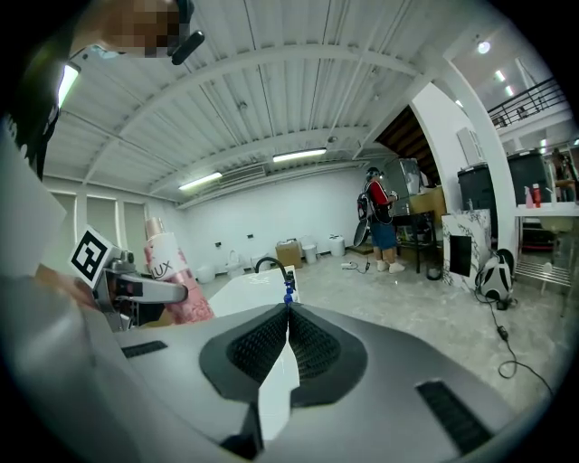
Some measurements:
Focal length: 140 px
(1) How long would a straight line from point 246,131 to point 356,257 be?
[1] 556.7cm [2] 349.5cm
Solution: 2
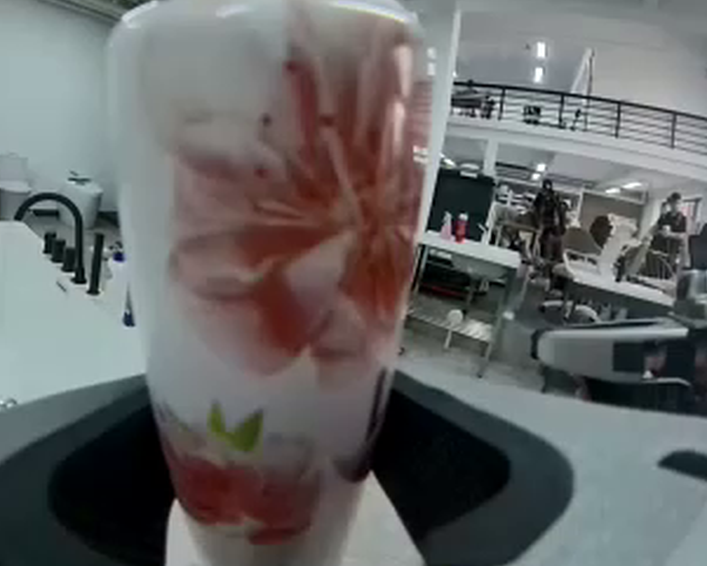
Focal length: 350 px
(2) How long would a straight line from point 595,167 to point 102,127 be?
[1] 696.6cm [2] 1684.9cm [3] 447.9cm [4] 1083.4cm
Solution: 4
